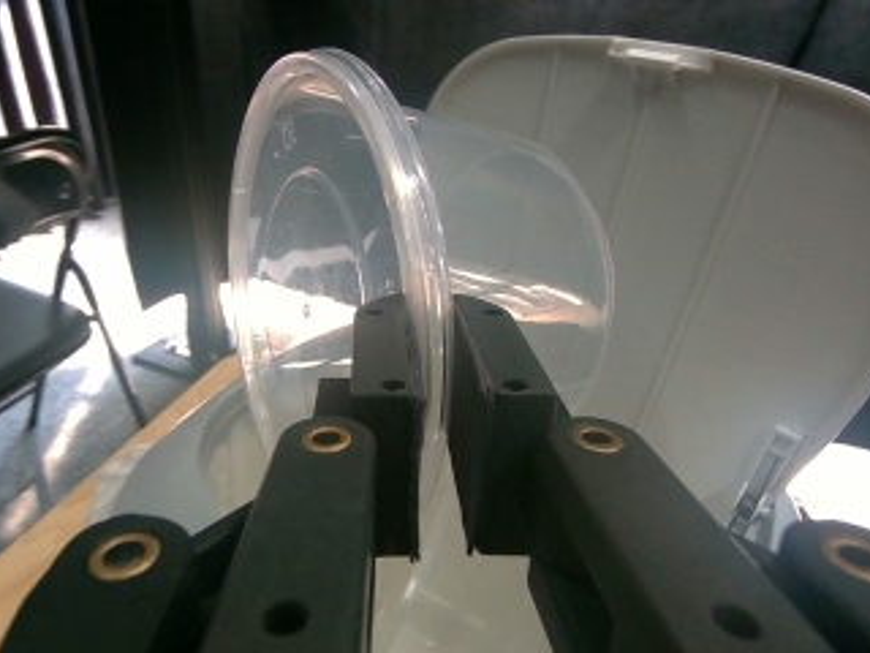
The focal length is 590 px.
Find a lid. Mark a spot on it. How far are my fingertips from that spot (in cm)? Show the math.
Where the fingertips would meet: pixel (422, 366), depth ≈ 11.4 cm
Lid: pixel (759, 178), depth ≈ 16.7 cm
Forward = object depth - fingertip depth = 16.7 - 11.4 = 5.3 cm
Right of the fingertips ≈ 10.1 cm
Down from the fingertips ≈ -5.0 cm
Straight-line distance = √(forward² + right² + down²) = √(5.3² + 10.1² + (-5.0)²) = 12.5 cm
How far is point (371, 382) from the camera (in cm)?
8.4
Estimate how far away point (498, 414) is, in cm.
7.8
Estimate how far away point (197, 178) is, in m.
1.397
